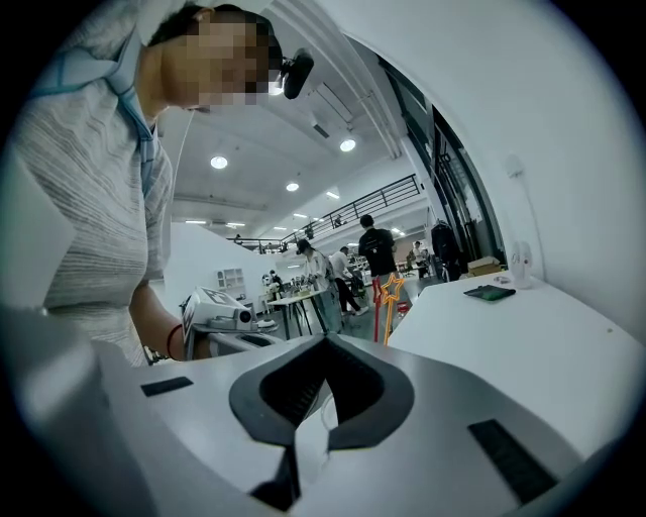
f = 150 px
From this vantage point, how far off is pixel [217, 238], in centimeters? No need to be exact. Around 463 centimeters
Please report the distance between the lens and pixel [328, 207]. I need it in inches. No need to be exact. Around 249 inches
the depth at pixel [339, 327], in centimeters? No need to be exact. Around 235 centimeters
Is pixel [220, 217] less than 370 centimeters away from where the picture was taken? No
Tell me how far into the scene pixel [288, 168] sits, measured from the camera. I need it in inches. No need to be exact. Around 191 inches
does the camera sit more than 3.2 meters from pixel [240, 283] Yes
